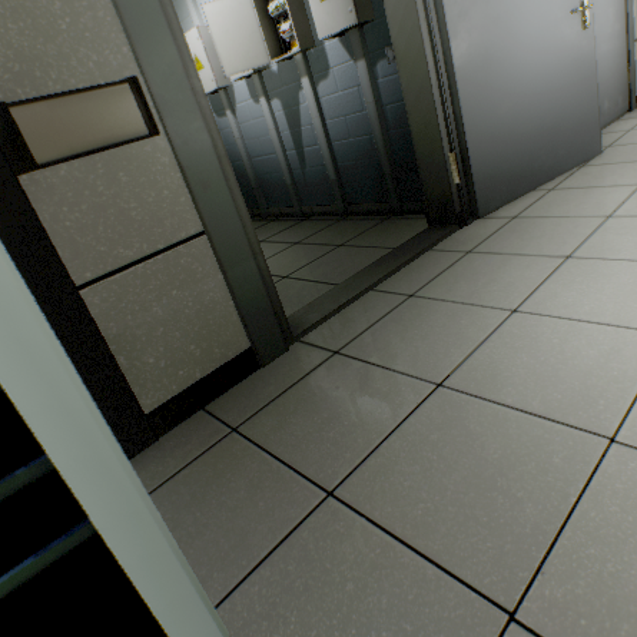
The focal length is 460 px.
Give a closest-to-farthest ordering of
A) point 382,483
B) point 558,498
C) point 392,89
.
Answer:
1. point 558,498
2. point 382,483
3. point 392,89

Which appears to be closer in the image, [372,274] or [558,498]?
[558,498]

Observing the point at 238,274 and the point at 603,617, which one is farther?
the point at 238,274

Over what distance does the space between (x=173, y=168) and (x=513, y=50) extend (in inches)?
83.2

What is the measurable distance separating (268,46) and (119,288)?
8.63ft

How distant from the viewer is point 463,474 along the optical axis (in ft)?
3.78

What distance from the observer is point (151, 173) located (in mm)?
1542

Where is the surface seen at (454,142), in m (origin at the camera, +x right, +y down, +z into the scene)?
(0.77, -1.00, 2.51)

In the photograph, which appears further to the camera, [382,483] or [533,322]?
[533,322]

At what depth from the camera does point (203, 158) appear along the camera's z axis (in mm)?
1616

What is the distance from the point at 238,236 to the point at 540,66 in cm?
223

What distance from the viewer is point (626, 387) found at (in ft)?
4.04

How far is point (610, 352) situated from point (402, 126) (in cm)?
214

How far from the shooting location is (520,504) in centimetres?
103

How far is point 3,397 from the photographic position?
2.19ft

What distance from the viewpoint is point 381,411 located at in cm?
146

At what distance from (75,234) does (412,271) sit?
155cm

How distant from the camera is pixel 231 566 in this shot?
1.13m

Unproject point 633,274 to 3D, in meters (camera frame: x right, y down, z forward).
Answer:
(1.21, -0.17, 1.71)

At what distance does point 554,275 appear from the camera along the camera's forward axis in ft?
6.16

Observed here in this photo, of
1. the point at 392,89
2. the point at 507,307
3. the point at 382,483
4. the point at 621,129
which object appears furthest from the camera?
the point at 621,129

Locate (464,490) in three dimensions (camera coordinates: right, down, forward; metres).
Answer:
(0.35, 0.40, 1.11)

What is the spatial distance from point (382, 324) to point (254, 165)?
307 cm
